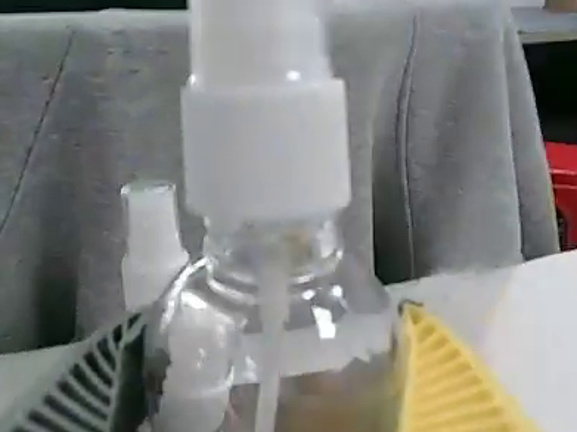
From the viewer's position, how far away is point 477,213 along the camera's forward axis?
0.483 m

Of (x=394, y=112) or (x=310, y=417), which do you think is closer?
(x=310, y=417)

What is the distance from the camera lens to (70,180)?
375 mm

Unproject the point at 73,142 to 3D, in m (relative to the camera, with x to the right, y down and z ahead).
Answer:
(-0.122, -0.041, 0.367)

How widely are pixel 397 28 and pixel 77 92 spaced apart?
0.203 metres

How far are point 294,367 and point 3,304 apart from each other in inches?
13.74

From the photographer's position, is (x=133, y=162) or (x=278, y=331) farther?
(x=133, y=162)

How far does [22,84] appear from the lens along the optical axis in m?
0.349

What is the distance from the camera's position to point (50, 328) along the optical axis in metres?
0.418

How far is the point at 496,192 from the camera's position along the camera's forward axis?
48.0cm

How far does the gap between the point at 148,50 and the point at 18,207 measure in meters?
0.118

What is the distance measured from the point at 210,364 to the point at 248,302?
1.2 cm

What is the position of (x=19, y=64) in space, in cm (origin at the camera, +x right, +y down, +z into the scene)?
(-14.4, -8.2, 34.6)

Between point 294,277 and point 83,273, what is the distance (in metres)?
0.329

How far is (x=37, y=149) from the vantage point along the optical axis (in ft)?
1.196

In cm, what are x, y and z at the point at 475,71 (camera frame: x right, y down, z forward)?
(12.4, -9.7, 45.5)

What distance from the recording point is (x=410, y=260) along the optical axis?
0.501 m

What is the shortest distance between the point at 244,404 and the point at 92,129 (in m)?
0.295

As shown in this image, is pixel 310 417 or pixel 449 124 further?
pixel 449 124

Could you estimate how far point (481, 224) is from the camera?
0.485 metres

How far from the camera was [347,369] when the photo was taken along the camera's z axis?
0.334ft
